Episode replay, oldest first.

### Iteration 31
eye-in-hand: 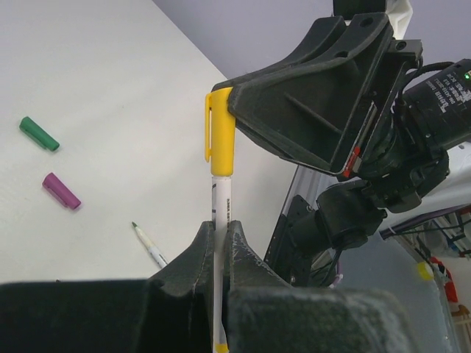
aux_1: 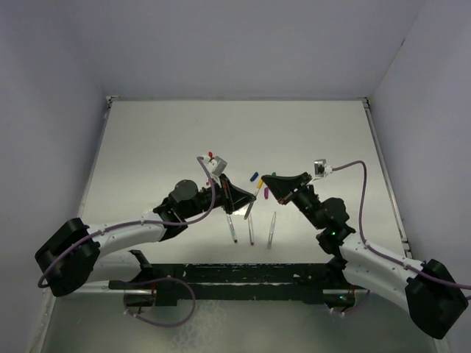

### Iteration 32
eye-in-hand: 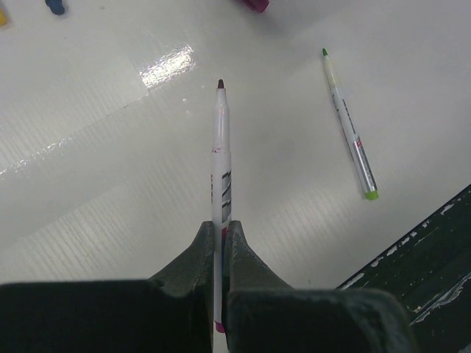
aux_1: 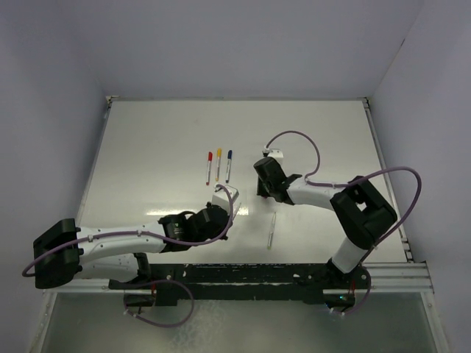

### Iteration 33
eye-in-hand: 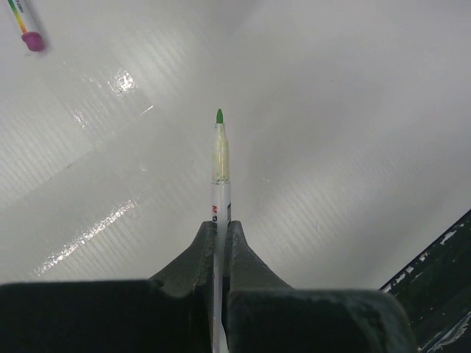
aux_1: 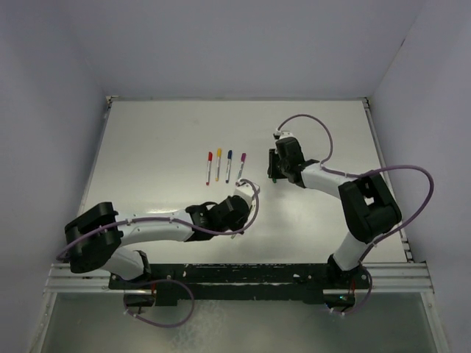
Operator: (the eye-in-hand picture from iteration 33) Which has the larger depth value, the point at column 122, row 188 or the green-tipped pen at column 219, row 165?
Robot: the point at column 122, row 188
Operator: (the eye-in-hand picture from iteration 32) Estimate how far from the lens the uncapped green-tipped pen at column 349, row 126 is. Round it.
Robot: approximately 0.24 metres
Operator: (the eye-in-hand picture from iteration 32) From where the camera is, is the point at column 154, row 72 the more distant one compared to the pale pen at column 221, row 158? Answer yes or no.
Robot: yes
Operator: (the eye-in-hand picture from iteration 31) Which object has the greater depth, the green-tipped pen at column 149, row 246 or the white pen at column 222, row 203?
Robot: the green-tipped pen
